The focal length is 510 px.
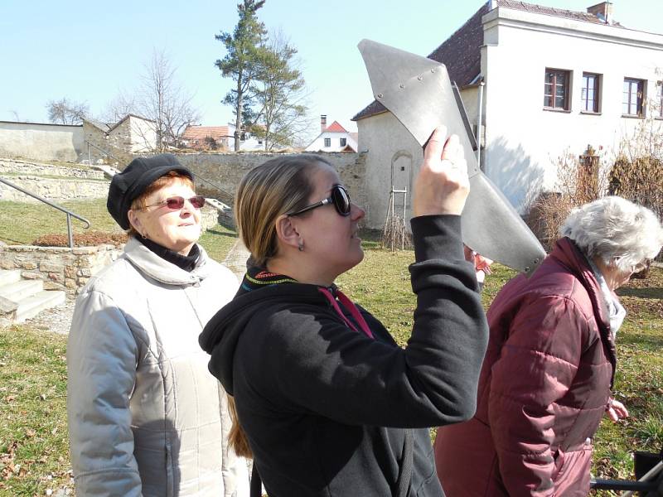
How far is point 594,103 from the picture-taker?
18328mm

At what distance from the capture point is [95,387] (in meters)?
1.67

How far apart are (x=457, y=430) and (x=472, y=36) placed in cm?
2055

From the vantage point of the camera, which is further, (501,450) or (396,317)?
(396,317)

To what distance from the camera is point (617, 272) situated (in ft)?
6.87

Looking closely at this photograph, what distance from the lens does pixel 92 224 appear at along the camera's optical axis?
43.3 feet

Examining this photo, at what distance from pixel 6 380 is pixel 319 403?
5.06 meters

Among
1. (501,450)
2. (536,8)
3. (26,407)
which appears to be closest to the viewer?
(501,450)

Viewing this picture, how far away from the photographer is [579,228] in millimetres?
2121

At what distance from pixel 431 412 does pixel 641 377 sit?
5.38 meters

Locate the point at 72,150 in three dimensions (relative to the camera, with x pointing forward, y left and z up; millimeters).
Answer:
(28562, 14625, 5546)

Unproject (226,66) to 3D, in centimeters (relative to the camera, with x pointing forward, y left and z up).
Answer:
(3559, 738, 1280)

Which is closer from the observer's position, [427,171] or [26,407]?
[427,171]

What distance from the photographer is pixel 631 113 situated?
61.9 ft

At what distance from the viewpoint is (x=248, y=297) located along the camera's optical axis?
1.18 metres

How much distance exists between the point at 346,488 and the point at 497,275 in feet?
35.5

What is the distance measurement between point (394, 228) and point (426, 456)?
627 inches

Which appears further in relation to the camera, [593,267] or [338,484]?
[593,267]

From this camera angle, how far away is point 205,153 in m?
25.6

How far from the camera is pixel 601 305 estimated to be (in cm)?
191

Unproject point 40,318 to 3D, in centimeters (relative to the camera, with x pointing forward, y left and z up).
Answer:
(759, 437, -105)

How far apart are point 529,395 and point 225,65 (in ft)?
122

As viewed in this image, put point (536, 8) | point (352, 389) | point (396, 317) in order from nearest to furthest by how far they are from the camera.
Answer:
point (352, 389)
point (396, 317)
point (536, 8)
